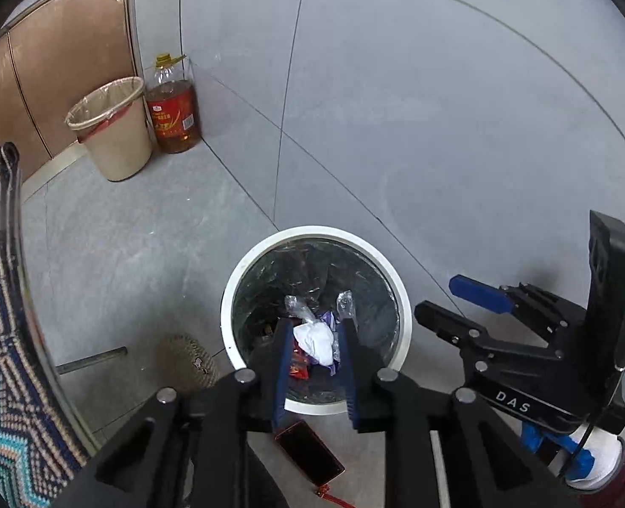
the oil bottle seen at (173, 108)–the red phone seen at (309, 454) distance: 97.1 cm.
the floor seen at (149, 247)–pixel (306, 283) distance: 45.7 cm.
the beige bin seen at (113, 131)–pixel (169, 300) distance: 50.2 cm.
